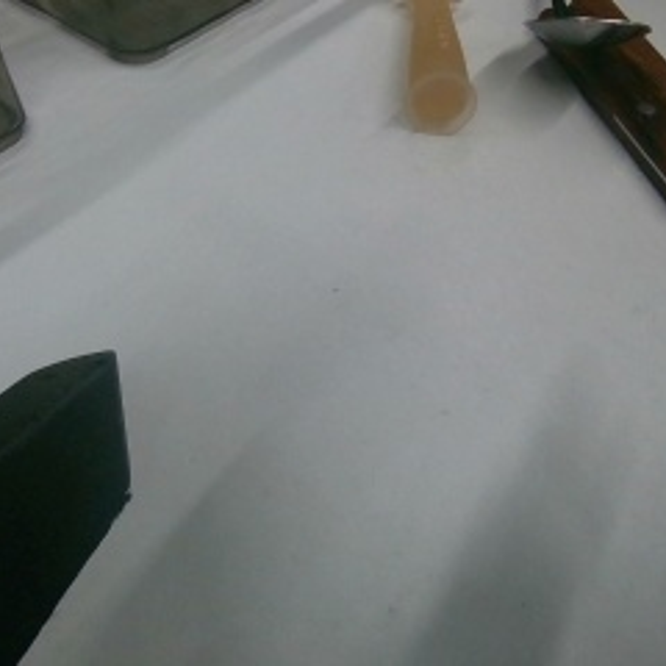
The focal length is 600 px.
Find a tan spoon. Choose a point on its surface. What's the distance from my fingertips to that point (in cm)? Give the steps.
Where the fingertips would meet: at (406, 373), depth ≈ 11.4 cm
Tan spoon: at (442, 101), depth ≈ 17.6 cm
Forward = object depth - fingertip depth = 17.6 - 11.4 = 6.2 cm
Right of the fingertips ≈ 1.6 cm
Down from the fingertips ≈ -7.6 cm
Total distance = sqrt(forward^2 + right^2 + down^2) = sqrt(6.2^2 + 1.6^2 + (-7.6)^2) = 9.9 cm
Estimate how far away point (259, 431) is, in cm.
12.4
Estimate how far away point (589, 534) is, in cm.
12.0
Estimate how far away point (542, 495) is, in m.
0.123
